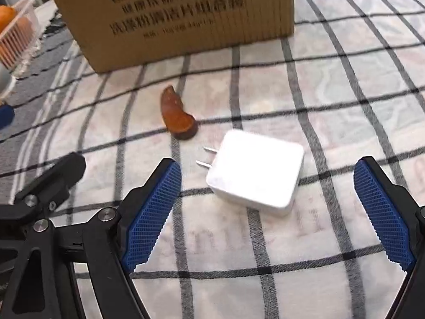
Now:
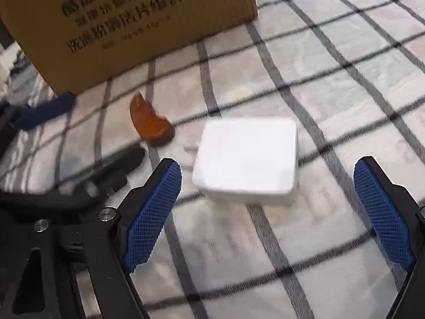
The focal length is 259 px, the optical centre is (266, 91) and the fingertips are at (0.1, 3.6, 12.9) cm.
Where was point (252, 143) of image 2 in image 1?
[263, 158]
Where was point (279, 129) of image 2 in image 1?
[288, 149]
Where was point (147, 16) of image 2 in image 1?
[190, 16]
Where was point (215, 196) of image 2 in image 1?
[221, 194]
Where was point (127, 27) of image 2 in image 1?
[170, 22]
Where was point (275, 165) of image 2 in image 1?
[278, 181]
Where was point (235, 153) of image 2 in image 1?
[246, 164]
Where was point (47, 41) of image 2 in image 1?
[91, 20]
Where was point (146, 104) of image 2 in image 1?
[176, 98]
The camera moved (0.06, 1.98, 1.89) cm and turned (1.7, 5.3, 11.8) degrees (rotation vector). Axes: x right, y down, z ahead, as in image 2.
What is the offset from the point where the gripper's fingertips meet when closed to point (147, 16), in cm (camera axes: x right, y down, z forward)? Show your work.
Same point in image 1: (190, 16)
Lens distortion: too large to triangulate
Depth by eye ≈ 20.0 cm
Right of the camera ≈ -10.3 cm
Down from the camera ≈ -6.5 cm
From the fingertips = (right, down, depth) − fingertips = (-10.3, -6.5, 20.0) − (0.1, 3.6, 12.9) = (-10.4, -10.1, 7.1) cm
Between the fingers? no
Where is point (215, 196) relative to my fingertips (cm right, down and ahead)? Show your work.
Same point in image 1: (221, 194)
Lens distortion: too large to triangulate
Depth by eye ≈ 12.9 cm
Right of the camera ≈ -2.7 cm
Down from the camera ≈ 5.6 cm
From the fingertips = (right, down, depth) − fingertips = (-2.7, 5.6, 12.9) − (0.1, 3.6, 12.9) = (-2.8, 2.0, 0.0) cm
Between the fingers? no
